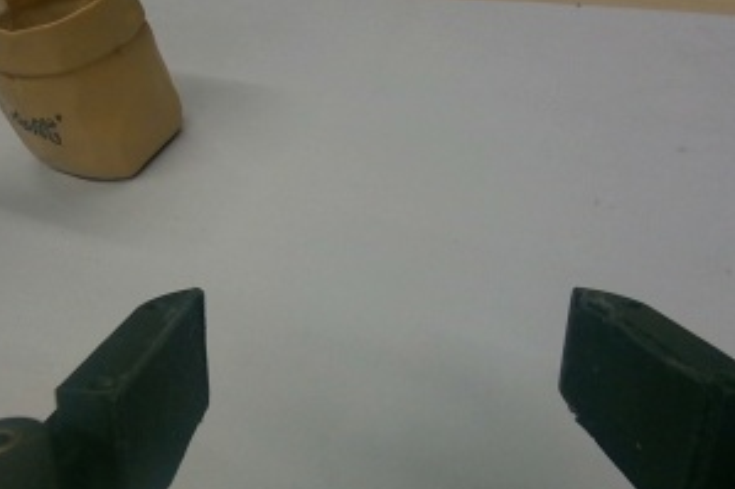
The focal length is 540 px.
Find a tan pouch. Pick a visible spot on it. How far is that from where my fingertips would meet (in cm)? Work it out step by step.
Where the fingertips would meet: at (377, 320), depth ≈ 11.2 cm
Tan pouch: at (82, 84), depth ≈ 22.3 cm
Ahead = object depth - fingertip depth = 22.3 - 11.2 = 11.1 cm
Right of the fingertips ≈ -11.5 cm
Down from the fingertips ≈ -9.2 cm
Straight-line distance = √(ahead² + right² + down²) = √(11.1² + (-11.5)² + (-9.2)²) = 18.4 cm
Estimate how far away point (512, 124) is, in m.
0.252
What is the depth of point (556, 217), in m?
0.212
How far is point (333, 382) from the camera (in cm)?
17.9
